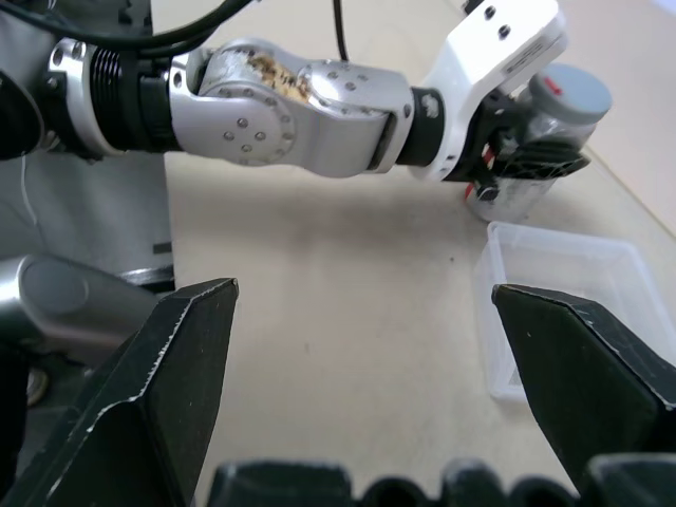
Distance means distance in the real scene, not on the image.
Can you estimate how far the spot at pixel (x=505, y=109) is from the spot at pixel (x=186, y=490)? Roughly is fine. Spell it out.
twenty-five centimetres
Tell me the distance between the camera and the spot at pixel (x=236, y=116). Roughly is fine. Spell it out.
twenty-two centimetres
I need the actual distance from the spot at pixel (x=342, y=128) to the spot at pixel (x=236, y=116), not the on-screen one. Roughly is fine. Spell it out.
six centimetres
what is the distance from camera to the spot at pixel (x=451, y=285) minus the distance to the spot at pixel (x=186, y=490)
Roughly is fine. Spell it out.
twenty-three centimetres
Does the camera see the spot at pixel (x=480, y=355) from a shorter distance than the spot at pixel (x=199, y=61)?
no
